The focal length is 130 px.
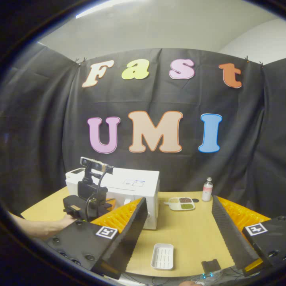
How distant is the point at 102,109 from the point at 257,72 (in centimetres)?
131.6

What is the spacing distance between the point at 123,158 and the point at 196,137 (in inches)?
21.56

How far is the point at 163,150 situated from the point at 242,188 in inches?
29.43

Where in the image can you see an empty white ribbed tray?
[162,256]

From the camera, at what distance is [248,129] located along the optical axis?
0.68 meters

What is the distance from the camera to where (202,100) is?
0.76m

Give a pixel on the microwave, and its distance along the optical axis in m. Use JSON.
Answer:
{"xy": [137, 187], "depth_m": 0.515}

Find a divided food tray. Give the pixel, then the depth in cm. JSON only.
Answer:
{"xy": [181, 203], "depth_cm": 68.7}

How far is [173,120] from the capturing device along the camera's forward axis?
82.3cm

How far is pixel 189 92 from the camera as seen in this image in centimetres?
78.1

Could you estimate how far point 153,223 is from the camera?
45.6 centimetres

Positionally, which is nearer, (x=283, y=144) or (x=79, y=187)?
(x=79, y=187)

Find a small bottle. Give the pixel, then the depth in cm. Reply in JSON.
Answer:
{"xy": [207, 189], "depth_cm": 67.3}

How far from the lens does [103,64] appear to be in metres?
0.90

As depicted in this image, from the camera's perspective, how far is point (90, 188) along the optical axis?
328 millimetres

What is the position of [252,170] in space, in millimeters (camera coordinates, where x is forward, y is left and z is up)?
(688, -822, -245)

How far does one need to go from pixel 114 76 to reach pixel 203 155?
0.98 meters

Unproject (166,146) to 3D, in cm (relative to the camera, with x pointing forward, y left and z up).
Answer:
(85.1, -15.9, -2.6)

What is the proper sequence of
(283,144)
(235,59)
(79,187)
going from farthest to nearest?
(235,59) > (283,144) > (79,187)

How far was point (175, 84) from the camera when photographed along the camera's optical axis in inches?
31.49

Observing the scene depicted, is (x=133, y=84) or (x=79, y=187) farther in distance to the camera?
(x=133, y=84)
